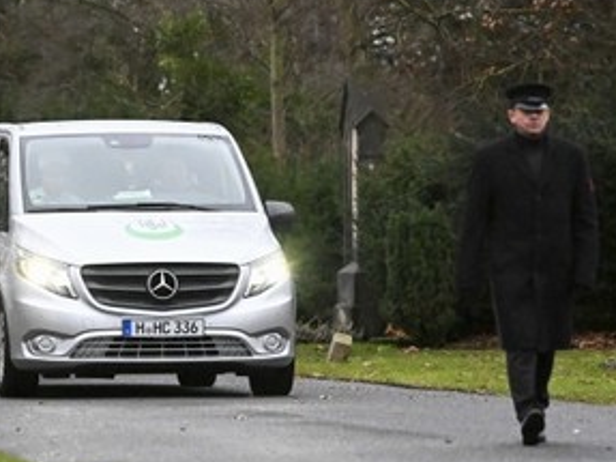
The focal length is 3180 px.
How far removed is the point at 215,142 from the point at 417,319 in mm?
12818

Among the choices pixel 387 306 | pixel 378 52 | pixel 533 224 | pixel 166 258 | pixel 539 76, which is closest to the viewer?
pixel 533 224

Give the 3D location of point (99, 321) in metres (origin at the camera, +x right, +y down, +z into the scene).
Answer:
(-1.42, 0.61, 21.62)

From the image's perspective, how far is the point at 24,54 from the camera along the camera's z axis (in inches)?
2244

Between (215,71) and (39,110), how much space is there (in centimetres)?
561

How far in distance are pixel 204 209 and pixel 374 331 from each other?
1452 centimetres

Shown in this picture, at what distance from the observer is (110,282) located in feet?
71.3

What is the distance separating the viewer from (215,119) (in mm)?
47470

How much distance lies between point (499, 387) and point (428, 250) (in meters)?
12.2

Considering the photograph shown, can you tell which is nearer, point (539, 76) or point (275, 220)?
point (275, 220)

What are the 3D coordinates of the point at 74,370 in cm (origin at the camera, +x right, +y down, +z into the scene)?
(-161, 96, 2189)

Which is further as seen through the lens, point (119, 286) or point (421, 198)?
point (421, 198)

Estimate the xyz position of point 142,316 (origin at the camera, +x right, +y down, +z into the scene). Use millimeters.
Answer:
(-1124, 584, 21619)

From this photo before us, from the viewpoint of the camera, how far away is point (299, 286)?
3856cm

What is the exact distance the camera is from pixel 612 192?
3641 cm

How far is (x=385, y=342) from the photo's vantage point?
36.7m

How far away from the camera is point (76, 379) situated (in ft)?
86.2

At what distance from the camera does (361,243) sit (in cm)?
3696

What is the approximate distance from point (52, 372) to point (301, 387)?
8.37 feet

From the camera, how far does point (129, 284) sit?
71.3 feet

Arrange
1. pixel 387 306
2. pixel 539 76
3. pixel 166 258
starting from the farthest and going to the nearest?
pixel 539 76
pixel 387 306
pixel 166 258

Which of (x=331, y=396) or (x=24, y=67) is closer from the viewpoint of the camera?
(x=331, y=396)

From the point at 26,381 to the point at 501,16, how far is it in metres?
23.3
